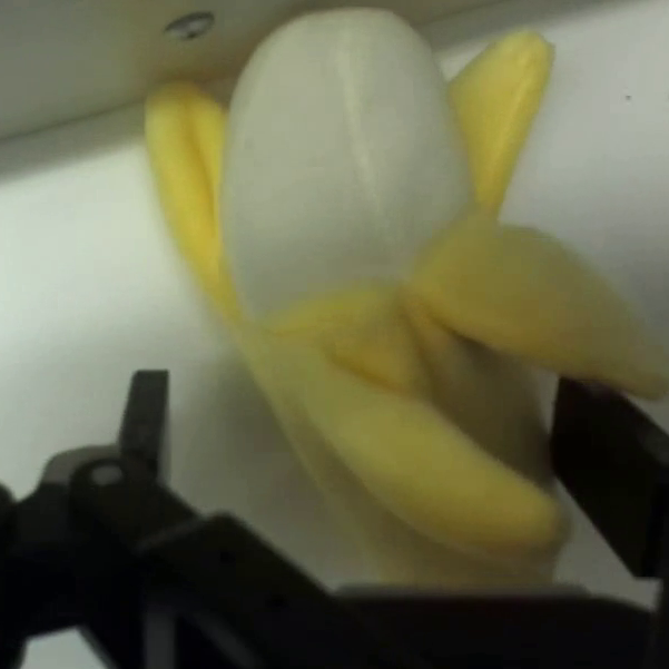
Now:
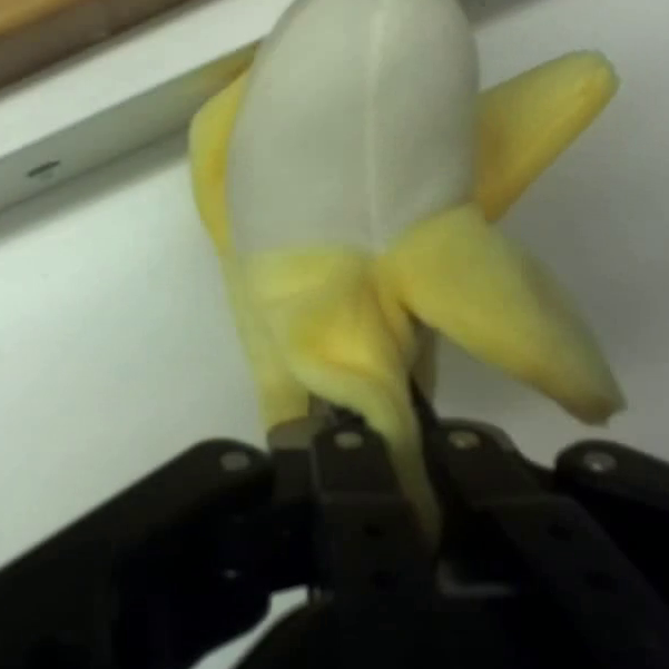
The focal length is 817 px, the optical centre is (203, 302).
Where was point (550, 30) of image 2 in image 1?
hidden
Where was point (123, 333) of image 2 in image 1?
out of view
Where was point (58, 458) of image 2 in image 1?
out of view
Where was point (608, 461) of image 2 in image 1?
on the gripper
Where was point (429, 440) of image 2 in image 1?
on the gripper
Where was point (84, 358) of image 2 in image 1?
out of view
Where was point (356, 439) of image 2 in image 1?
on the gripper
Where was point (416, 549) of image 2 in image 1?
on the gripper
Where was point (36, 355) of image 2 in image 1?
out of view
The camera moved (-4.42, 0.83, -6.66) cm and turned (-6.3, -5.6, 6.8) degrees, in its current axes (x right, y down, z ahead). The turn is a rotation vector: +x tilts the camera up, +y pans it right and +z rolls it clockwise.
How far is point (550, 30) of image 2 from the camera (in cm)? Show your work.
In image 1: hidden, so can't triangulate
Depth by eye: about 25.4 cm
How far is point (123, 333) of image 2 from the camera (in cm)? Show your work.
In image 1: out of view, so can't triangulate
Depth by eye: about 26.5 cm
